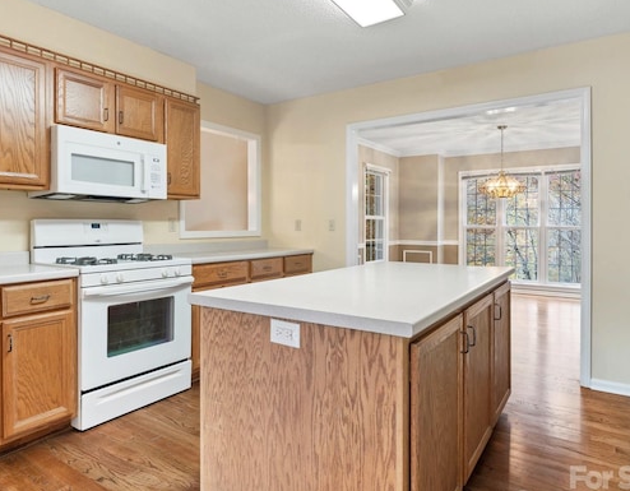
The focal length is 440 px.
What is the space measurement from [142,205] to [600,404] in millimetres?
3396

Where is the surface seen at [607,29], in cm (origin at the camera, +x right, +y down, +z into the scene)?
(194, -143, 292)

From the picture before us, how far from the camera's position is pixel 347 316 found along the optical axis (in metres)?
1.28

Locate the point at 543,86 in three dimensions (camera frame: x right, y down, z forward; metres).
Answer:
(1.68, -1.18, 3.24)

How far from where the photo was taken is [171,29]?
2.81 meters

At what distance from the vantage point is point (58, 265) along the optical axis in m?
2.46

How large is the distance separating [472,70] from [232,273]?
2.51m

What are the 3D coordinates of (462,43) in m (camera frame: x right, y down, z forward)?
(1.05, -1.44, 3.10)

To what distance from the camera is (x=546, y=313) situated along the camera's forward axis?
5741 millimetres

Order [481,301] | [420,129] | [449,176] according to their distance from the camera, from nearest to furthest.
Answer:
1. [481,301]
2. [420,129]
3. [449,176]

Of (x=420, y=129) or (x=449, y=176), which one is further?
(x=449, y=176)

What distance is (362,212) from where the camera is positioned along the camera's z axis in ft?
20.5

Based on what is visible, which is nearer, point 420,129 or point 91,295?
point 91,295

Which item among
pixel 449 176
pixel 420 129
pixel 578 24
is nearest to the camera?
pixel 578 24

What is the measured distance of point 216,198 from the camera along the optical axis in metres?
4.64

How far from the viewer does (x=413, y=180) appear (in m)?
7.51

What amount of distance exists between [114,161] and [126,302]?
0.91 metres

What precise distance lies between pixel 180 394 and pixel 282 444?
1.70m

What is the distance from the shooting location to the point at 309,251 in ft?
14.3

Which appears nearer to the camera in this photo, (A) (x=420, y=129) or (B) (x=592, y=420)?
(B) (x=592, y=420)

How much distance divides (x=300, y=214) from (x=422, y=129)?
7.62 ft

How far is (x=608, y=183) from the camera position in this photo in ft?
10.1

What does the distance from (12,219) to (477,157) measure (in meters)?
6.80
